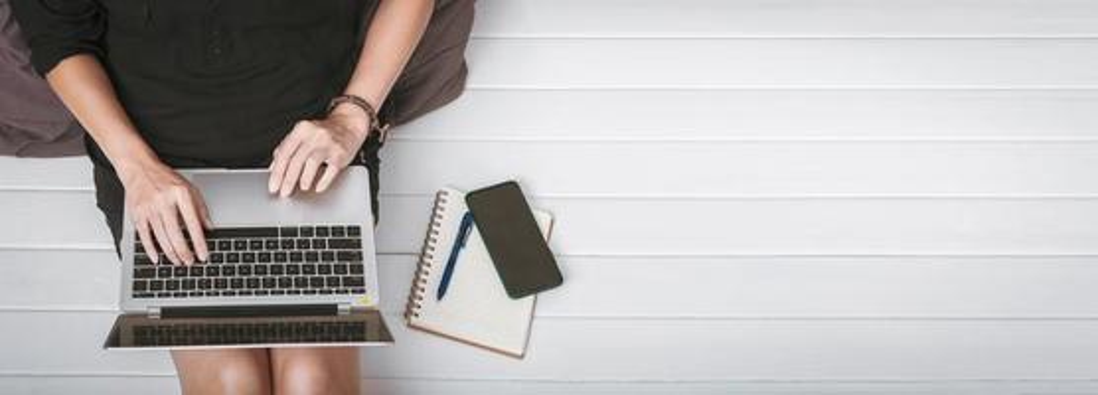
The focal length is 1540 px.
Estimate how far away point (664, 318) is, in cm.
218.3
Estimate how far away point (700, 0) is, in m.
2.241
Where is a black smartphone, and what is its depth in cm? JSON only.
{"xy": [514, 239], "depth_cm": 214.8}
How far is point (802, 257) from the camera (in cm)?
221.2
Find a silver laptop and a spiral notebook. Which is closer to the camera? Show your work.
Silver laptop: at (259, 271), depth ≈ 180.0 cm
Spiral notebook: at (469, 287), depth ≈ 213.7 cm
Compare the depths: 180.0 < 213.7
Closer: silver laptop
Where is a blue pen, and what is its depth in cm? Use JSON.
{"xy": [455, 255], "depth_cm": 214.0}
